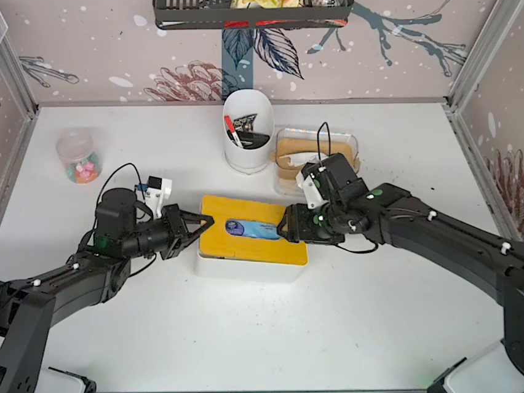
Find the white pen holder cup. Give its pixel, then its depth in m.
(248, 114), 1.054 m
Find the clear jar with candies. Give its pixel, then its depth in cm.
(80, 154), 100.6 cm
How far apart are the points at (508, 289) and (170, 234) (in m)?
0.499
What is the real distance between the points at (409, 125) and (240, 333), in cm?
72.1
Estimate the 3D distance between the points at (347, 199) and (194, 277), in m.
0.382
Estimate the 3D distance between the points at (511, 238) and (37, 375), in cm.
102.7
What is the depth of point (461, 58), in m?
1.207
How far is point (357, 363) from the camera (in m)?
0.830
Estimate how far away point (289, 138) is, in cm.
105.3
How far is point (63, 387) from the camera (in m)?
0.600
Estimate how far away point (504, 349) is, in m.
0.491
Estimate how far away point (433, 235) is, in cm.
56.1
